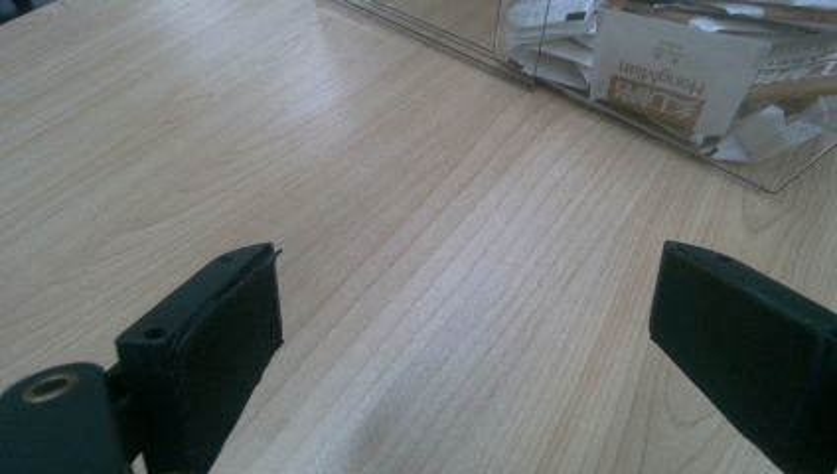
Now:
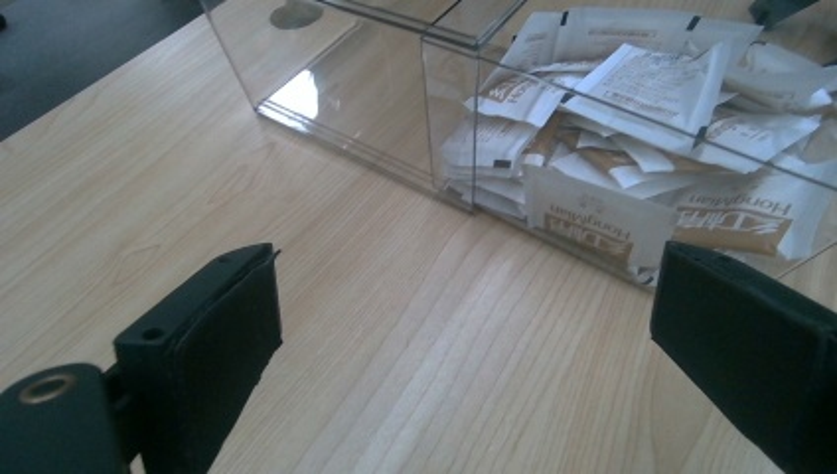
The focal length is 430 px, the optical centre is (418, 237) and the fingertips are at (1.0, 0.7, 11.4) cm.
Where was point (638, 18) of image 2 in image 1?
out of view
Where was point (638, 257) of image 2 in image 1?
[706, 124]
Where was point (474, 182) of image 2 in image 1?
[540, 47]
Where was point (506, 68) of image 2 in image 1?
out of view
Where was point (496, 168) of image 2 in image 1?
[568, 23]
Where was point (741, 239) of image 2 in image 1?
[827, 84]
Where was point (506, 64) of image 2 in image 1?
out of view
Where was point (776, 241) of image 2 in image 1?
out of view
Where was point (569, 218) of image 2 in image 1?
[638, 76]
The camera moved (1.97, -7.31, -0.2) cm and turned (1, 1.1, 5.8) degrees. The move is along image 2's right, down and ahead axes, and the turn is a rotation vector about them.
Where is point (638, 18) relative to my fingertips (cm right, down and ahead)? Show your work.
Match in image 1: out of view, so can't triangulate
Estimated depth: about 22.9 cm
Right of the camera: about 11.8 cm
Down from the camera: about -11.8 cm
Offset = (right, down, depth) - fingertips = (11.8, -11.8, 22.9) - (1.0, 0.7, 11.4) = (10.8, -12.5, 11.5) cm
Would closing now pinch that exact spot? no
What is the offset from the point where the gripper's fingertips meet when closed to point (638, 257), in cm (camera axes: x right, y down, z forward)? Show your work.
Match in image 1: (706, 124)
Lens distortion: small
Without the rotation = (706, 124) rotated by (-1, -1.1, -5.8) degrees = (681, 106)
Shift in y = 106 - 257 = -151 px
Pixels from centre = 106 - 237 = -131 px
Depth = (focal length * move down - pixels from centre * move ahead) / shift = (430 * (-7.31) - (-131) * (-0.2)) / (-151) = (-3143.3 - 26.2) / (-151) = -3169.5 / (-151) = 21.0 cm
Right of the camera = (x - centre x) * depth / focal length = (638 - 418) * 21.0 / 430 = 10.7 cm
Down from the camera = (y - centre y) * depth / focal length = (257 - 237) * 21.0 / 430 = 1.0 cm
Offset = (right, down, depth) - fingertips = (10.7, 1.0, 21.0) - (1.0, 0.7, 11.4) = (9.7, 0.3, 9.6) cm
Would closing now pinch that exact spot? no
